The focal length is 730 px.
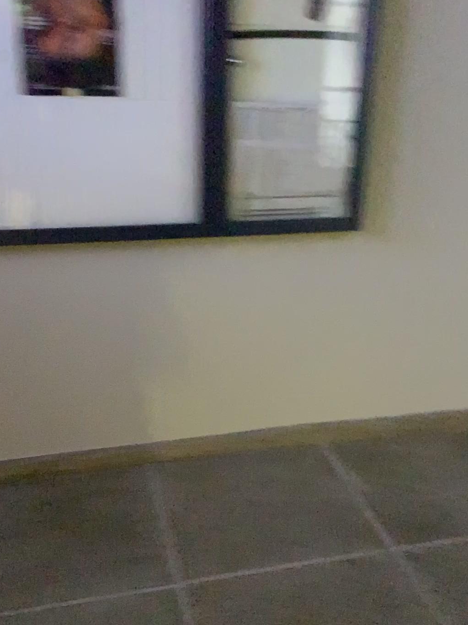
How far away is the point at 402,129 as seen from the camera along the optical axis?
101 inches

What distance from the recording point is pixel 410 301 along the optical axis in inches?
111

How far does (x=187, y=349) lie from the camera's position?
2643 mm

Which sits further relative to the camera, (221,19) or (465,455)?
(465,455)

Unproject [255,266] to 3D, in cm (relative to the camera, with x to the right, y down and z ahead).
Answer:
(8, -16, 260)

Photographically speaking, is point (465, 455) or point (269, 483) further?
point (465, 455)

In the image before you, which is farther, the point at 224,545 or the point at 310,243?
the point at 310,243

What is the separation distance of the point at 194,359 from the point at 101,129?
88cm

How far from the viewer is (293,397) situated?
2.84 metres

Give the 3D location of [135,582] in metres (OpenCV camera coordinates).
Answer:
(-0.29, 0.78, 2.12)

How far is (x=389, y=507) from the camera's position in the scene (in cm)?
248

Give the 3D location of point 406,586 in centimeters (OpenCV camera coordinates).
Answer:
(50, 80, 212)

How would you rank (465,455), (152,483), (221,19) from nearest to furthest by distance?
(221,19), (152,483), (465,455)

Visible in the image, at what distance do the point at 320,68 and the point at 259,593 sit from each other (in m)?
1.65

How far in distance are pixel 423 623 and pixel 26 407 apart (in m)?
1.46

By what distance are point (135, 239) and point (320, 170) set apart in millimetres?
680

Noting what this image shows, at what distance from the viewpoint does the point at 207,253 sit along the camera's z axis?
99.7 inches

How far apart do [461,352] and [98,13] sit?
1.89 metres

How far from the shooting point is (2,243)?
2.30 meters

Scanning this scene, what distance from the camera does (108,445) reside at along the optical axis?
269cm

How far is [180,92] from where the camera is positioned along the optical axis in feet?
7.50

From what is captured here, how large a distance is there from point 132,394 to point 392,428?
107cm

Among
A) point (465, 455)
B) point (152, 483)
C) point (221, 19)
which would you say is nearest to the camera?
point (221, 19)
